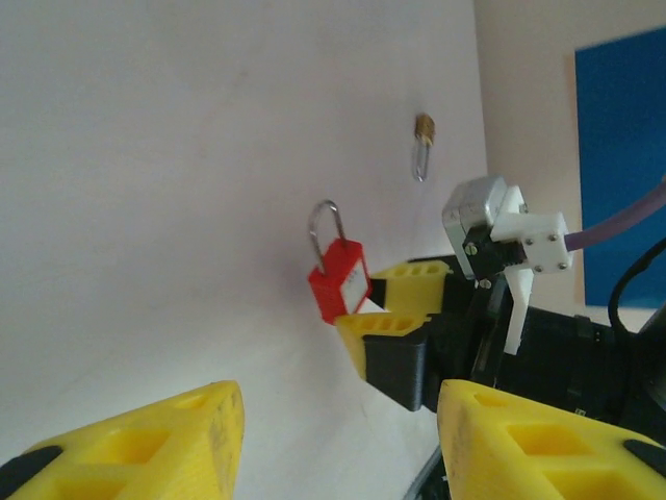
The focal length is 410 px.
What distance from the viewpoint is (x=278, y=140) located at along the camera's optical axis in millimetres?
280

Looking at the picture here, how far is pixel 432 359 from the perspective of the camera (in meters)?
0.219

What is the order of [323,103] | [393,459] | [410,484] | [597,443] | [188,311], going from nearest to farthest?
[597,443] → [188,311] → [323,103] → [393,459] → [410,484]

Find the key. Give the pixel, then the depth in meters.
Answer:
(421, 146), 0.459 meters

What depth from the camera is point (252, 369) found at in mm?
257

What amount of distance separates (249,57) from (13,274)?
18.1 cm

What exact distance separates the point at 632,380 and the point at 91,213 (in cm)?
26.2

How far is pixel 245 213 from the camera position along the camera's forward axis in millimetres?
254

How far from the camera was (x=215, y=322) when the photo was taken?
9.25 inches

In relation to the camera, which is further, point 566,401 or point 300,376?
point 300,376

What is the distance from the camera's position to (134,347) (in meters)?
0.197

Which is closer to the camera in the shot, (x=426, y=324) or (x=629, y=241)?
(x=426, y=324)

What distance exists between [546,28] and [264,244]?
0.640 m

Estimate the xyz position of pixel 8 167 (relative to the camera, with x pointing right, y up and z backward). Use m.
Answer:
(-0.127, 0.032, -0.158)

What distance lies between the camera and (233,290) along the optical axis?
0.246m

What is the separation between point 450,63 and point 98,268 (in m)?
0.515

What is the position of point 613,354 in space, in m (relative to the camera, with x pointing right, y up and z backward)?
(0.138, -0.052, -0.200)

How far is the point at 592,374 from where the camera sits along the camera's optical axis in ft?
0.651
